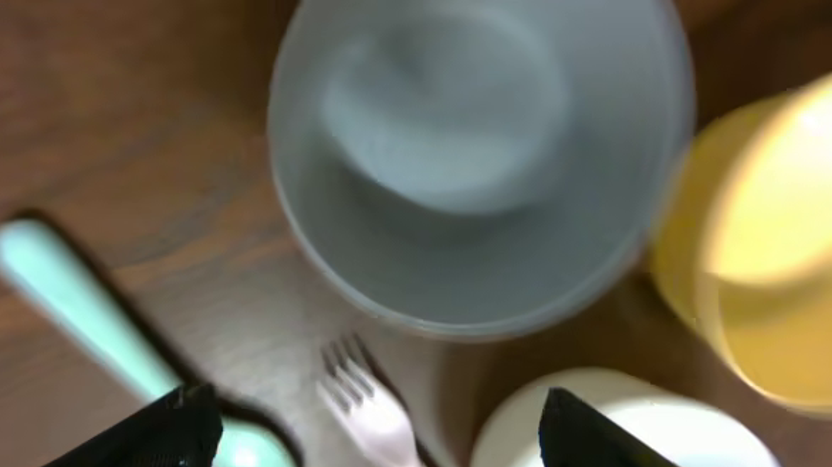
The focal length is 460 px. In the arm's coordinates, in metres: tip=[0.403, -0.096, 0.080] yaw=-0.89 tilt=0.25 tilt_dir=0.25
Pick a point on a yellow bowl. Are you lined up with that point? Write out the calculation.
Yellow bowl: at (761, 268)
Going straight down, the gripper lands at: (349, 295)
Gap right in the image: about 0.177 m
Gap up in the image: about 0.009 m
Image right, in the arm's axes = (cos(yaw), sin(yaw)) = (cos(-0.89), sin(-0.89)) = (0.629, -0.777)
Image up, in the arm's axes = (-sin(yaw), cos(yaw)) = (0.777, 0.629)
Move = gap right * image right + gap up * image up = 0.177 * (0.629, -0.777) + 0.009 * (0.777, 0.629) = (0.118, -0.132) m
Goal = tip + move = (0.403, -0.096) + (0.118, -0.132) = (0.521, -0.228) m
Length of the move = sqrt(0.118^2 + (-0.132)^2) = 0.177 m
Lined up (within 0.02 m)? 0.177 >= 0.02, so no
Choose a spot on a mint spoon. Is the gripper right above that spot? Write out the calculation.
Mint spoon: at (121, 349)
Going straight down, the gripper lands at: (349, 295)
Gap right in the image: about -0.088 m
Gap up in the image: about -0.019 m
Image right, in the arm's axes = (cos(yaw), sin(yaw)) = (cos(-0.89), sin(-0.89)) = (0.629, -0.777)
Image up, in the arm's axes = (-sin(yaw), cos(yaw)) = (0.777, 0.629)
Move = gap right * image right + gap up * image up = -0.088 * (0.629, -0.777) + (-0.019) * (0.777, 0.629) = (-0.070, 0.056) m
Goal = tip + move = (0.403, -0.096) + (-0.070, 0.056) = (0.333, -0.040) m
Length of the move = sqrt((-0.070)^2 + 0.056^2) = 0.090 m
Lined up (within 0.02 m)? 0.090 >= 0.02, so no
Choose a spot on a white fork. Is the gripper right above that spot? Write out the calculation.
White fork: at (378, 412)
Going straight down, the gripper lands at: (349, 295)
Gap right in the image: about 0.012 m
Gap up in the image: about -0.051 m
Image right, in the arm's axes = (cos(yaw), sin(yaw)) = (cos(-0.89), sin(-0.89)) = (0.629, -0.777)
Image up, in the arm's axes = (-sin(yaw), cos(yaw)) = (0.777, 0.629)
Move = gap right * image right + gap up * image up = 0.012 * (0.629, -0.777) + (-0.051) * (0.777, 0.629) = (-0.032, -0.041) m
Goal = tip + move = (0.403, -0.096) + (-0.032, -0.041) = (0.371, -0.137) m
Length of the move = sqrt((-0.032)^2 + (-0.041)^2) = 0.052 m
Lined up (within 0.02 m)? 0.052 >= 0.02, so no
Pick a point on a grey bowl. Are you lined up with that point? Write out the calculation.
Grey bowl: at (470, 156)
Going straight down, the gripper lands at: (349, 295)
Gap right in the image: about 0.045 m
Gap up in the image: about 0.055 m
Image right, in the arm's axes = (cos(yaw), sin(yaw)) = (cos(-0.89), sin(-0.89)) = (0.629, -0.777)
Image up, in the arm's axes = (-sin(yaw), cos(yaw)) = (0.777, 0.629)
Move = gap right * image right + gap up * image up = 0.045 * (0.629, -0.777) + 0.055 * (0.777, 0.629) = (0.071, 0.000) m
Goal = tip + move = (0.403, -0.096) + (0.071, 0.000) = (0.474, -0.096) m
Length of the move = sqrt(0.071^2 + 0.000^2) = 0.071 m
Lined up (within 0.02 m)? 0.071 >= 0.02, so no
